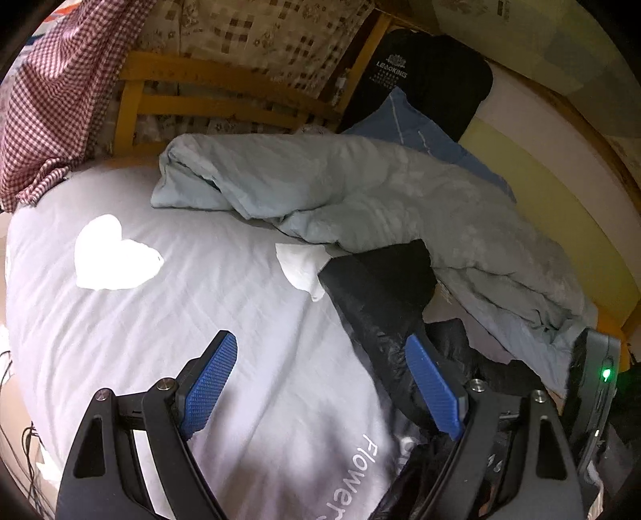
Prompt: Work out how far the spot at pixel (210, 158) is from the grey-blue duvet at (341, 180). Answer in millimetres.
Response: 267

Prompt: ok so the grey-blue duvet at (341, 180) and the pale bedsheet at (200, 280), which one is further away from the camera in this shot
Response: grey-blue duvet

Prompt: Determine whether the spot at pixel (203, 101) is positioned at a distance of less than 200 millimetres from the camera.
Response: nope

Prompt: Tell me if the spot at pixel (210, 158) is nearer to the camera than 200 millimetres.
Response: nope

Prompt: Determine whether the spot at pixel (498, 133) or the spot at pixel (450, 298) is closer to the camera.
Response: spot at pixel (450, 298)

Prompt: Tell me the distance from the viewpoint to the spot at pixel (152, 400). Answer in millimetres.
Response: 59

Prompt: Range to the spot at pixel (127, 351), in millimetres?
Response: 149

